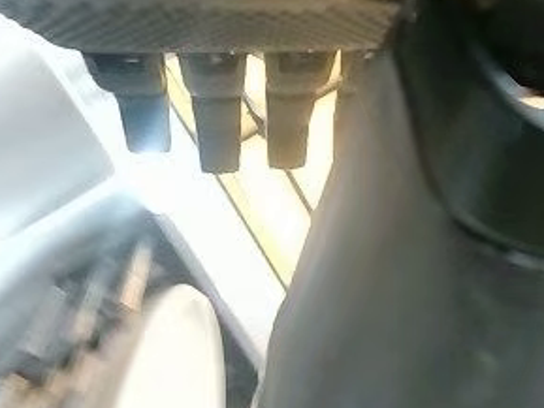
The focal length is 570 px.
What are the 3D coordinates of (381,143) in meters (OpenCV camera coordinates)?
(0.011, -0.006, 0.057)

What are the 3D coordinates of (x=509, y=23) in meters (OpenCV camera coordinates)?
(0.022, -0.016, 0.052)

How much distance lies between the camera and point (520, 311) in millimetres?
53

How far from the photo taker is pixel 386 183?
5.6cm

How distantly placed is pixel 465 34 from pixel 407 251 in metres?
0.02

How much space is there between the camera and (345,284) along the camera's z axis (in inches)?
2.49

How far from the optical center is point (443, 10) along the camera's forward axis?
0.05 meters

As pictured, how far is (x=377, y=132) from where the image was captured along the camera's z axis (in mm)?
58

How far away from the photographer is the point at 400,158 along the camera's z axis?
0.179ft

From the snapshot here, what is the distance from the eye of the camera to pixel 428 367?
0.06 meters

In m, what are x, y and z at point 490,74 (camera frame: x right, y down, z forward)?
(0.018, -0.011, 0.048)

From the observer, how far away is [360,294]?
0.06 metres

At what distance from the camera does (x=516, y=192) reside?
0.158 ft
